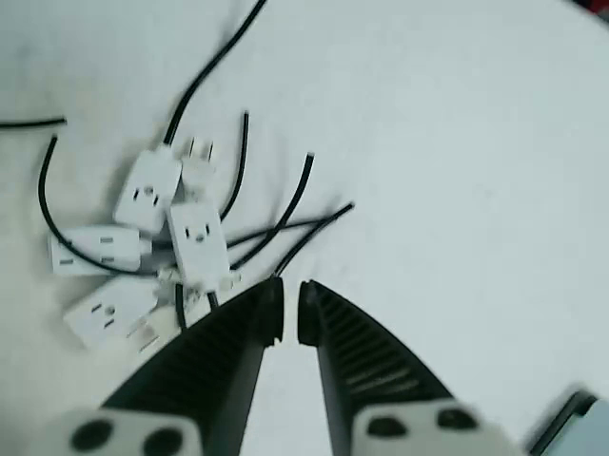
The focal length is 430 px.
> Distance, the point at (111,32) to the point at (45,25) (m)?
Roughly 0.039m
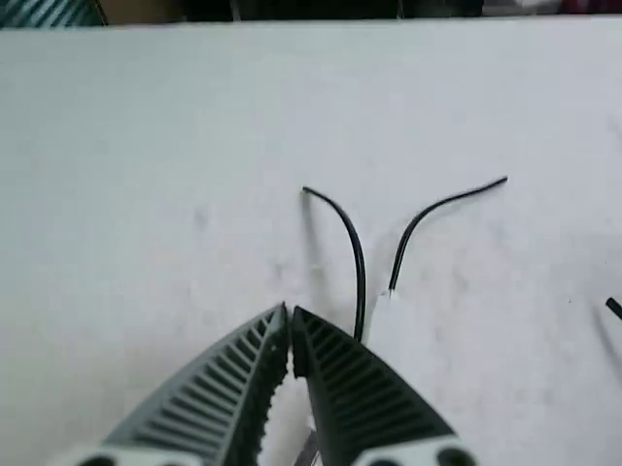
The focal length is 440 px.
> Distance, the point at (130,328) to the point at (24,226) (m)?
Roughly 0.106m
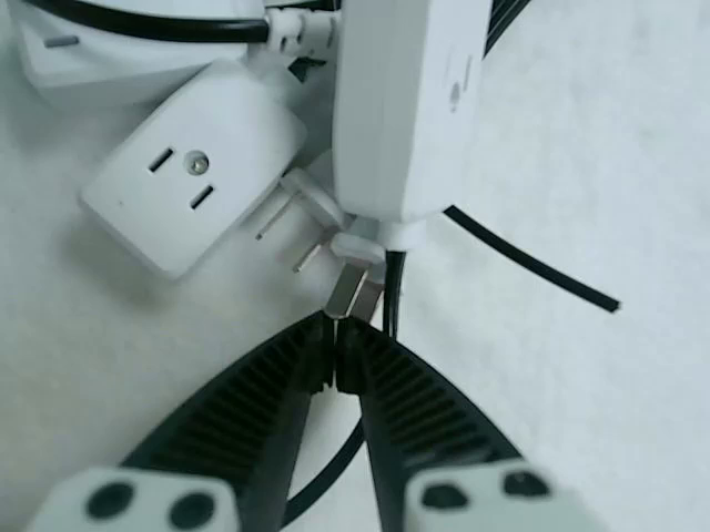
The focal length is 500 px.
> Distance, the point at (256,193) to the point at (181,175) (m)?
Roughly 0.017m
